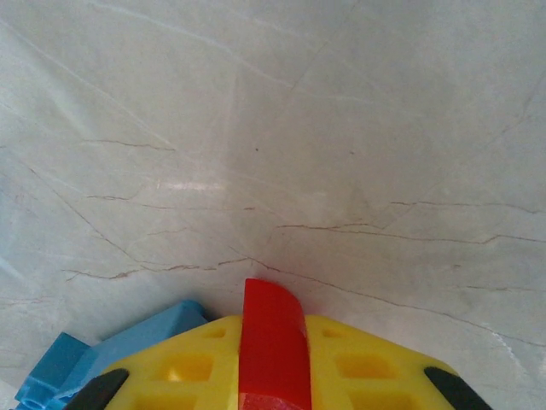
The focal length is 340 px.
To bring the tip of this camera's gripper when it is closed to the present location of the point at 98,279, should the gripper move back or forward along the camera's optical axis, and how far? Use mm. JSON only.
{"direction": "forward", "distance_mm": 22}

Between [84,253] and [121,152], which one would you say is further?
[84,253]

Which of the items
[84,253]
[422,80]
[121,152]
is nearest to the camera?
[422,80]

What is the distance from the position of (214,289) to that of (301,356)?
39 millimetres

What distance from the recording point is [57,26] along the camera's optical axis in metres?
0.067

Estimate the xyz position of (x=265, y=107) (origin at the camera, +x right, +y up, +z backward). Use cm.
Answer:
(-0.1, 2.0, -6.9)

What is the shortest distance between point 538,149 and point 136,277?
112mm

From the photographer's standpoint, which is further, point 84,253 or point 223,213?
point 84,253

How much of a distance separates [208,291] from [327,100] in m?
0.070

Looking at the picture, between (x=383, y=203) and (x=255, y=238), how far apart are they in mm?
34

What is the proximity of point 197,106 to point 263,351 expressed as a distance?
56 millimetres

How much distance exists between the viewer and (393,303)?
0.313 feet

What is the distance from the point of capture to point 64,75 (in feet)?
0.240

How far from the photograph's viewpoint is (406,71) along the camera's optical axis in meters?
0.061

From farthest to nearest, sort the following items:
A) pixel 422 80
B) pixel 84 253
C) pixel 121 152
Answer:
pixel 84 253 → pixel 121 152 → pixel 422 80

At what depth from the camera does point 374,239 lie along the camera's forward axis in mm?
84

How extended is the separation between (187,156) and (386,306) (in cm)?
6.9

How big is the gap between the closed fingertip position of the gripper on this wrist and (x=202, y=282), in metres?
0.028

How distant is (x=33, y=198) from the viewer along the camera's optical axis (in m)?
0.097

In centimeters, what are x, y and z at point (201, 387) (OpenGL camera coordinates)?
(-1.2, -3.2, -5.8)

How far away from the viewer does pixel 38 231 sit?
0.346ft

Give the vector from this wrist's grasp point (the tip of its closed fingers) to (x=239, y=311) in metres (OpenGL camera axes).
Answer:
(-0.011, 0.001, -0.017)

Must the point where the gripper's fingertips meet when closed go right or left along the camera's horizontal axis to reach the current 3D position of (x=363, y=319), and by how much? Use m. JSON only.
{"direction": "right", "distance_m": 0.027}

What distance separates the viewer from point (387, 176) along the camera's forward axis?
2.88 inches

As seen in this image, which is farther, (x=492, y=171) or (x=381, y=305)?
(x=381, y=305)

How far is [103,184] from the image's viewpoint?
8.9cm

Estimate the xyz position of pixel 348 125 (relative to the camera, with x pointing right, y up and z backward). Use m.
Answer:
(0.016, 0.016, -0.068)
